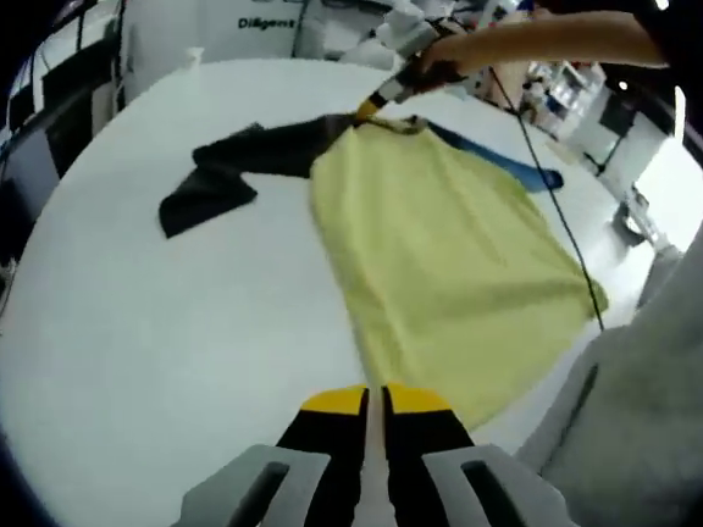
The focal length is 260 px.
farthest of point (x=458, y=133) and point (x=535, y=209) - Point (x=458, y=133)
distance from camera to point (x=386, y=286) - 17.4cm
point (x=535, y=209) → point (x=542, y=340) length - 23.7cm
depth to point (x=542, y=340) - 17.4cm
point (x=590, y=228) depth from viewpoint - 38.8cm
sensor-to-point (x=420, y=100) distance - 57.0cm
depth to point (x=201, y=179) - 20.5cm
